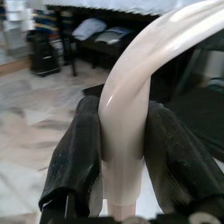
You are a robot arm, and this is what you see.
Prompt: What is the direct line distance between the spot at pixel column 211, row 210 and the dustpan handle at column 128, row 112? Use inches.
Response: 1.7 inches

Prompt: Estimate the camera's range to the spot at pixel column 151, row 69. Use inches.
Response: 2.4 inches

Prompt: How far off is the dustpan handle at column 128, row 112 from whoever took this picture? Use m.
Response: 0.069 meters

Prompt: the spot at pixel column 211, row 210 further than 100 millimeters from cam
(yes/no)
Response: no

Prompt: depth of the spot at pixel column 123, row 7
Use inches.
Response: 47.9 inches

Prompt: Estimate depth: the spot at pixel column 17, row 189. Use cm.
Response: 88.6 centimeters

